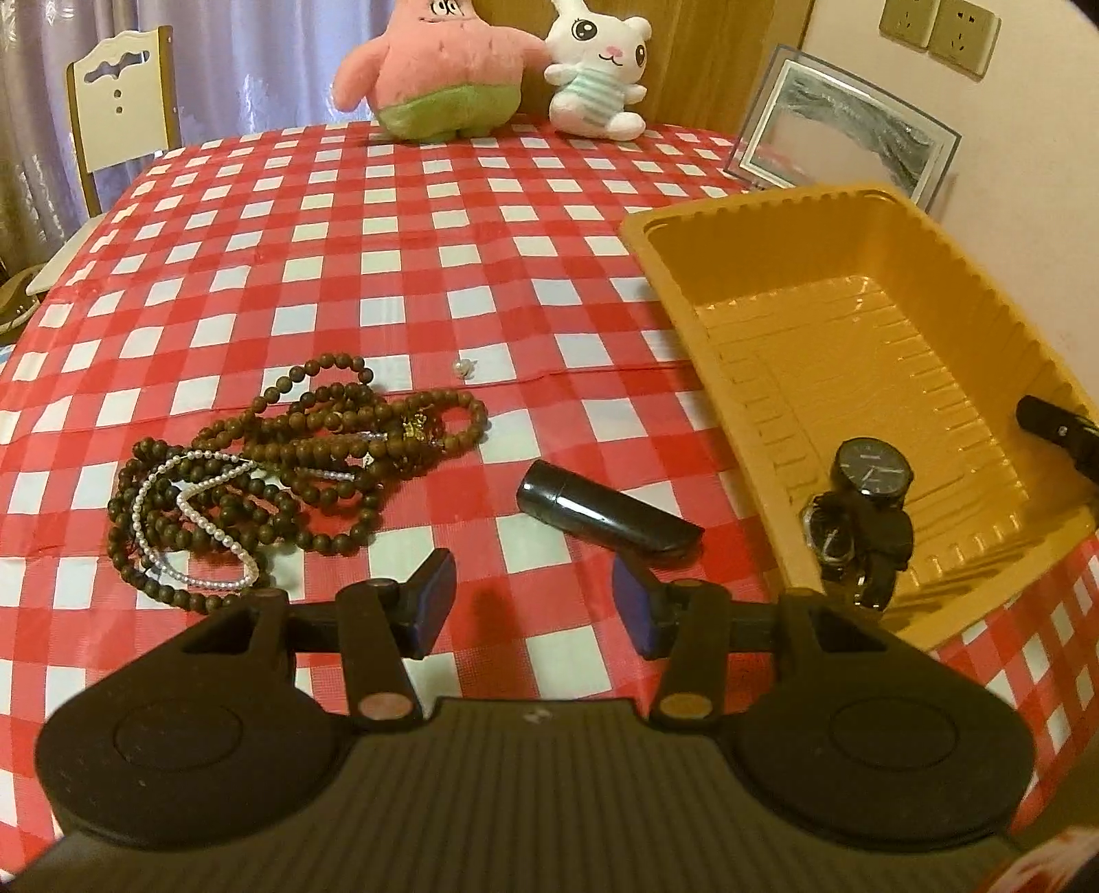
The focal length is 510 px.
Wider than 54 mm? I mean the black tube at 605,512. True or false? False
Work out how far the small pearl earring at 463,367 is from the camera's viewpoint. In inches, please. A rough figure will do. Looks like 10 in.
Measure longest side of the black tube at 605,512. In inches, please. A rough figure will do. It's 3 in long.
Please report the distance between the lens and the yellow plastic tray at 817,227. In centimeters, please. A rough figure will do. It's 29 cm away.
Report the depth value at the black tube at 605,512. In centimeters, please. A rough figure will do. Somewhere near 20 cm.
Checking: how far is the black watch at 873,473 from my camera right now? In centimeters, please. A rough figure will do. Somewhere near 20 cm.
